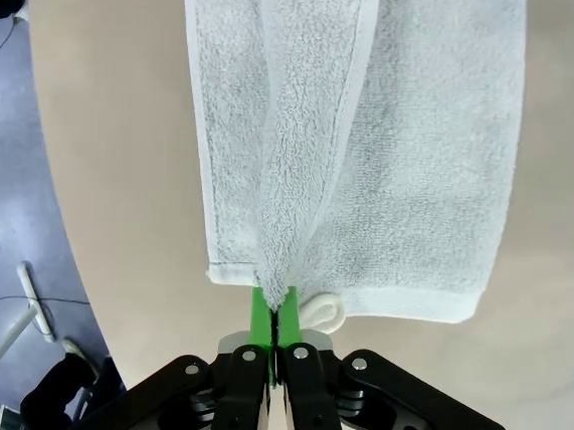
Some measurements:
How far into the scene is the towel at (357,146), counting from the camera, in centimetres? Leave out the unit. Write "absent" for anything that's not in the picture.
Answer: 17.2
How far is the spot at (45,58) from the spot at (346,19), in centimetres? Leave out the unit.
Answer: 17.2
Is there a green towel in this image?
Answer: no
